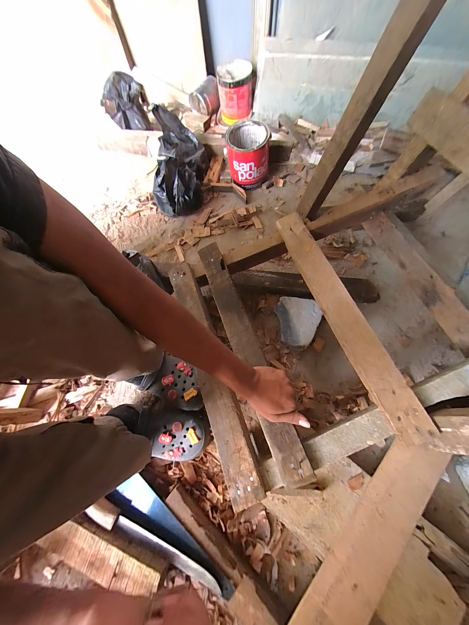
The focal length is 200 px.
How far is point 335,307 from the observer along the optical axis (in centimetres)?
42.0

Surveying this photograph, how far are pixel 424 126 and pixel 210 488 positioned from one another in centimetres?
89.8

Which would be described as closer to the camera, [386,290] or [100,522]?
[100,522]

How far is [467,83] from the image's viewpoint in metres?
0.355

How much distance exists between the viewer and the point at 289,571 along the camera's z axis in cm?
41.2

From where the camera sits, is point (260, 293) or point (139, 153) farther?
point (139, 153)

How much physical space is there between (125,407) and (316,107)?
1398 mm

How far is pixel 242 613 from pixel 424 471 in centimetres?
44.4

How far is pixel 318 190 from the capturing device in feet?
1.553

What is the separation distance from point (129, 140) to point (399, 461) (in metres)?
1.410

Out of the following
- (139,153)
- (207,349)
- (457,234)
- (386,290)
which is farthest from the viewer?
(139,153)

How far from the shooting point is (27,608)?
0.159 metres

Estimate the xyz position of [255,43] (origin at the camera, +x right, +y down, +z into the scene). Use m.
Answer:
(0.090, -1.185, 0.899)

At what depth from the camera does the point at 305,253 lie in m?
0.475

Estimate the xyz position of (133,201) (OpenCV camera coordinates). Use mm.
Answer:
(-395, -432, 797)

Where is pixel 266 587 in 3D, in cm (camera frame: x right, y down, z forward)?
(6.4, 54.4, 40.4)

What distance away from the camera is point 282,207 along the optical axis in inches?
30.96

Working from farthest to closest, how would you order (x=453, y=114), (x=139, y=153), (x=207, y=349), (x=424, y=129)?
(x=139, y=153)
(x=424, y=129)
(x=453, y=114)
(x=207, y=349)

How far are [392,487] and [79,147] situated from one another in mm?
1636

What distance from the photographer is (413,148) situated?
1.475 feet

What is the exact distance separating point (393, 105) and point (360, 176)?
13.78 inches

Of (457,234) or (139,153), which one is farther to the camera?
(139,153)

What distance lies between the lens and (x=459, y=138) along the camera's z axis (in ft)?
1.204
